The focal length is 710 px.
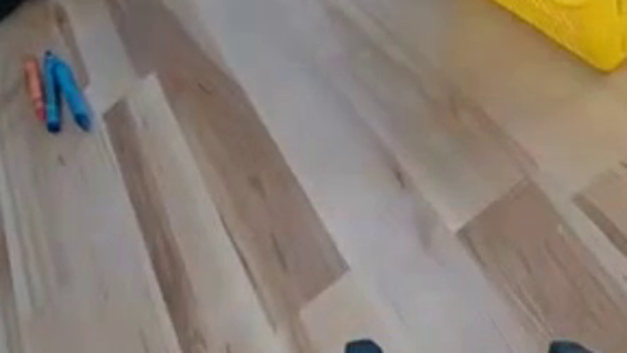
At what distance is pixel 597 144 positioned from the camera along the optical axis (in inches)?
10.61

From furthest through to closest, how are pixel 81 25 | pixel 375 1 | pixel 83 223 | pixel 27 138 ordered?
pixel 81 25 > pixel 27 138 > pixel 83 223 > pixel 375 1

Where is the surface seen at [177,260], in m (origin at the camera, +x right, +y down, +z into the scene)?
(-0.067, 0.043, 0.366)

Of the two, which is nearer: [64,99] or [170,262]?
[170,262]

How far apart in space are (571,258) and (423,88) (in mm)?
122

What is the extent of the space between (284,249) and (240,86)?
124 mm

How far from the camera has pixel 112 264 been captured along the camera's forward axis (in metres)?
0.393

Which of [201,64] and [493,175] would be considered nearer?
[493,175]

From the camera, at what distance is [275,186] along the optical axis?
1.172ft

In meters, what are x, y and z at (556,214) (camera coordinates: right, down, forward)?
(0.094, 0.014, 0.263)

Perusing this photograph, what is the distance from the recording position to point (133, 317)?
0.361 meters

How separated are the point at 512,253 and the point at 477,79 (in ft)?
0.310

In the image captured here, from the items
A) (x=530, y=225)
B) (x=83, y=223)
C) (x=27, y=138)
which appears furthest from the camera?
(x=27, y=138)

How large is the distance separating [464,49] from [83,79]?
29.2cm

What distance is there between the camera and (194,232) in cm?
37.1

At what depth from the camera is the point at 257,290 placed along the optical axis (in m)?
0.325

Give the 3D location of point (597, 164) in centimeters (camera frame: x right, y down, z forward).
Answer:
(11.1, -0.5, 26.5)

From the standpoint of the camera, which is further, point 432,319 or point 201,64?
point 201,64

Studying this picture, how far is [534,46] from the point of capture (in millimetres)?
315

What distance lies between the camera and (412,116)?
1.090ft

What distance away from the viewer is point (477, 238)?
0.907 feet

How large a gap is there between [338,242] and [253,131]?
0.329 ft
